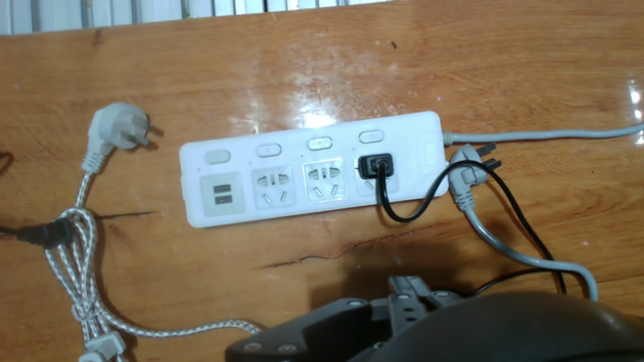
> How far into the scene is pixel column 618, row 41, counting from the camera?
Depth: 39.8 cm.
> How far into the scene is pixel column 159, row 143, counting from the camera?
Depth: 39.9 cm.
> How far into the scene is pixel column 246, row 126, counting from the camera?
Depth: 39.9 cm.
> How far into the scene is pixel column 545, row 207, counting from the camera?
Depth: 39.6 cm.
